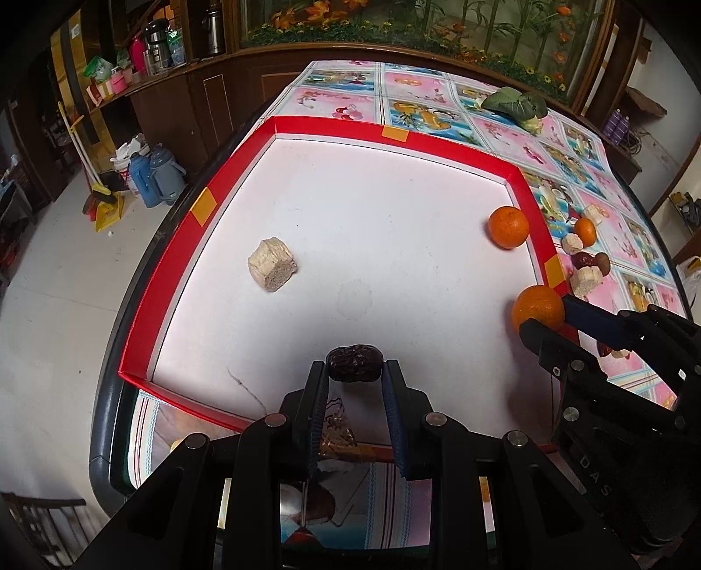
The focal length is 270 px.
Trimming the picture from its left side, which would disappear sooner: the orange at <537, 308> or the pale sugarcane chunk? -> The pale sugarcane chunk.
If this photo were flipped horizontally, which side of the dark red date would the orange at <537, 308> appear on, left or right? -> Left.
